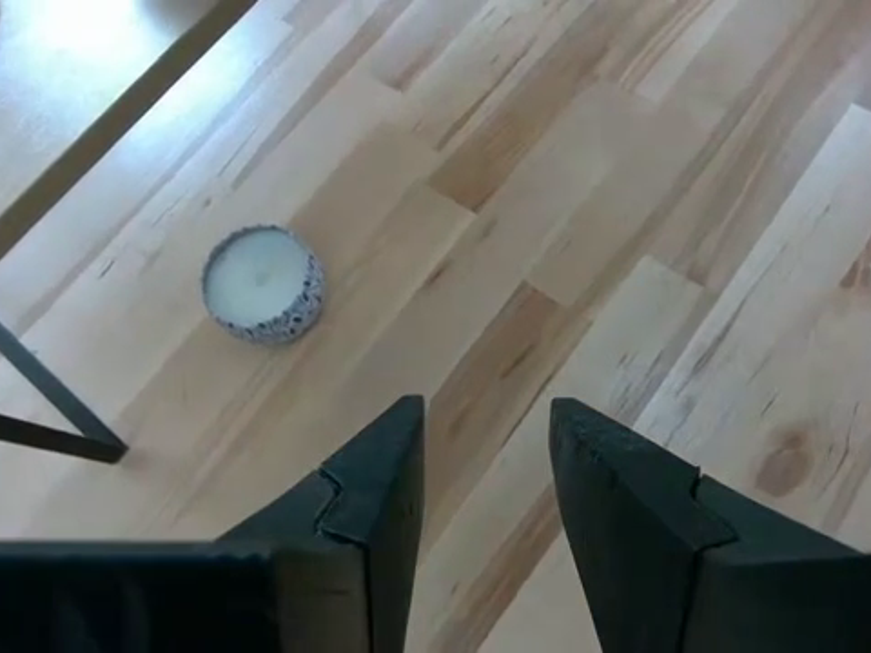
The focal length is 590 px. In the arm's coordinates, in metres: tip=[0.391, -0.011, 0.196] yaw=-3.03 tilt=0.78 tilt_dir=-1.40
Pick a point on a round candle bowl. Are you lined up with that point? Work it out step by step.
Round candle bowl: pixel (262, 280)
Going straight down, the gripper lands at: (481, 534)
Offset right in the picture ≈ -0.109 m
Offset up in the picture ≈ 0.123 m
Picture right, in the arm's axes = (cos(yaw), sin(yaw)) = (cos(-3.03), sin(-3.03)) = (-0.994, -0.111)
Picture up, in the arm's axes = (-sin(yaw), cos(yaw)) = (0.111, -0.994)
Move = offset right × picture right + offset up × picture up = -0.109 × (-0.994, -0.111) + 0.123 × (0.111, -0.994) = (0.122, -0.110) m
Goal = tip + move = (0.391, -0.011) + (0.122, -0.110) = (0.513, -0.121) m
Length of the move = √(0.122² + (-0.110)²) = 0.164 m
Lined up (within 0.02 m)? 0.164 ≥ 0.02, so no
